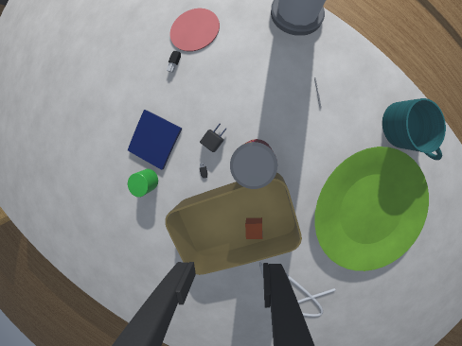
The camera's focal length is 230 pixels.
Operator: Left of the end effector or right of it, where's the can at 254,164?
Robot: right
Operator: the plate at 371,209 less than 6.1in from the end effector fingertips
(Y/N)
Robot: N
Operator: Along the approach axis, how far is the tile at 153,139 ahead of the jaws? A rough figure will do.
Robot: 28cm
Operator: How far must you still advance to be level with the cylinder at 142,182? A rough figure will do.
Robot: 25cm
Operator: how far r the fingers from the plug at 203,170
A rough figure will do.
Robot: 29cm
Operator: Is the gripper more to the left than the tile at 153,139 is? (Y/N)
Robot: N
